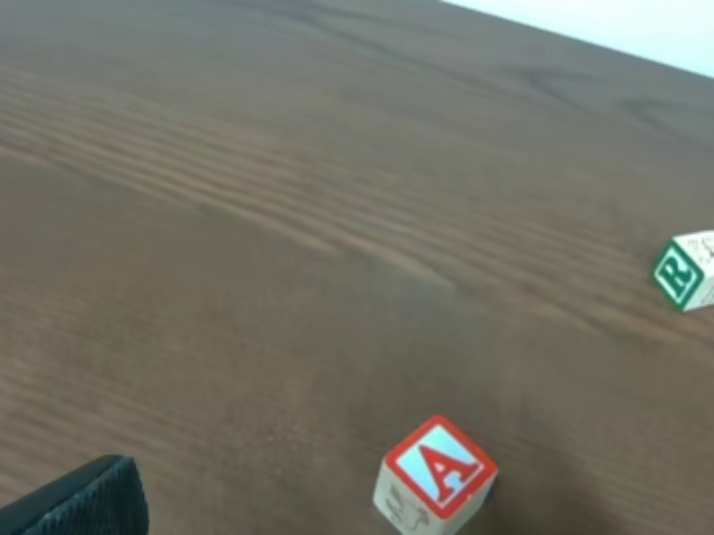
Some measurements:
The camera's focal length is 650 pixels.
Operator: Of the two, the spot at (35, 521) and the spot at (448, 217), which one is farther back?
Robot: The spot at (448, 217)
Operator: Give an estimate of the distance between the spot at (448, 217) and the spot at (656, 293).
Robot: 0.121 m
Operator: Find out if the spot at (656, 293) is farther than 0.14 m from the camera
Write 1 for yes and 0 for no.
Robot: 1
Operator: Distance of the spot at (386, 161) from the lens?
Robot: 0.393 m
Operator: is the spot at (422, 339) more distant from the lens than the spot at (708, 529)
Write 1 for yes and 0 for no.
Robot: 1
